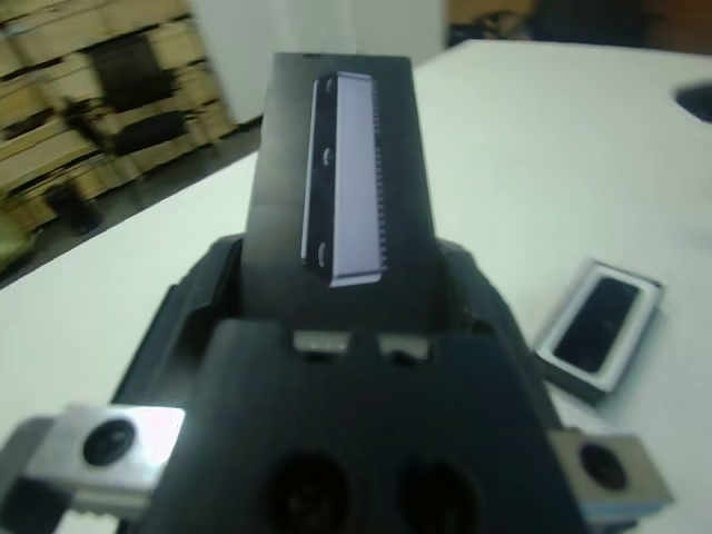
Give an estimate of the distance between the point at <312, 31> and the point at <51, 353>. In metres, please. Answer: 3.07 metres.
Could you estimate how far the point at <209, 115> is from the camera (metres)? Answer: 2.89 metres.
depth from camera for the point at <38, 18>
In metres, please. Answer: 2.06 metres.
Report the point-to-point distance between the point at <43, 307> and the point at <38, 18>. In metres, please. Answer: 2.88 metres.
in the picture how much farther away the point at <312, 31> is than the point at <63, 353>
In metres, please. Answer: 2.32 metres.
